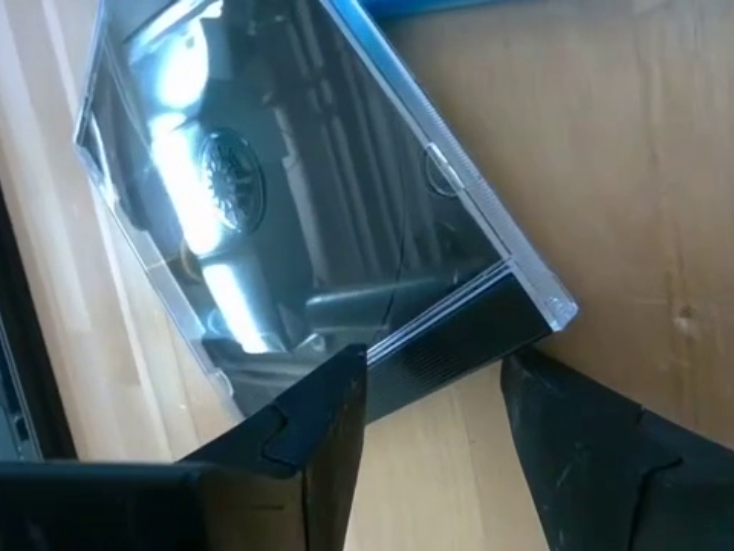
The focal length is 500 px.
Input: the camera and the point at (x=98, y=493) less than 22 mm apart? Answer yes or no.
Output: no
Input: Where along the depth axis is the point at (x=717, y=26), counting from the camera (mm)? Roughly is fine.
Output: 74 mm
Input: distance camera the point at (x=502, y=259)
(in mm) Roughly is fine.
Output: 91 mm
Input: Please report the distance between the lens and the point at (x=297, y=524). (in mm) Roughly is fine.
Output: 57 mm
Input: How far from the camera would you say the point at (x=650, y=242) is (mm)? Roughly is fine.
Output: 86 mm
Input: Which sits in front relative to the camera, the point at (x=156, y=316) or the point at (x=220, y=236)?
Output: the point at (x=220, y=236)
